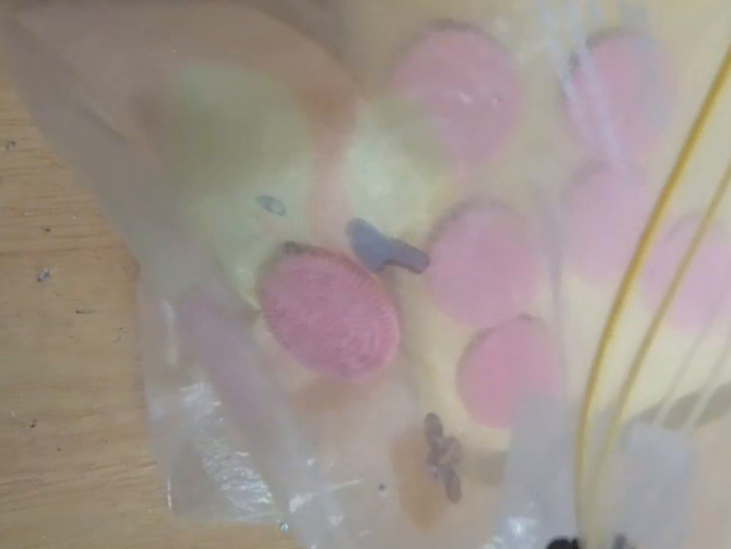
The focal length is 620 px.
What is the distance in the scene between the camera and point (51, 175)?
21.5cm

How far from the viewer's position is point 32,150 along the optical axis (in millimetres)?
213

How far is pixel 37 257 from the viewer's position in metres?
0.223

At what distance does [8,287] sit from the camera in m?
0.226

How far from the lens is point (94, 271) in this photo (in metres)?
0.225

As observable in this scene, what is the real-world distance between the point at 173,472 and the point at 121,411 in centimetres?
2.6

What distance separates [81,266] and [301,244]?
64 mm

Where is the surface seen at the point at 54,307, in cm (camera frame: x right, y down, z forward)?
(-8.6, 0.7, 22.9)

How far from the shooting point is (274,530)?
260mm

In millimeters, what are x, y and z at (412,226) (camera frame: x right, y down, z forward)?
(17, -15, 210)

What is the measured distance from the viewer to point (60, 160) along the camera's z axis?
0.214 metres

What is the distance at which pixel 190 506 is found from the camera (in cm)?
25.3

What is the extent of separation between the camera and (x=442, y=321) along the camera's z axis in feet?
0.725

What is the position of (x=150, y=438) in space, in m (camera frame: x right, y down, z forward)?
(-0.064, 0.049, 0.244)
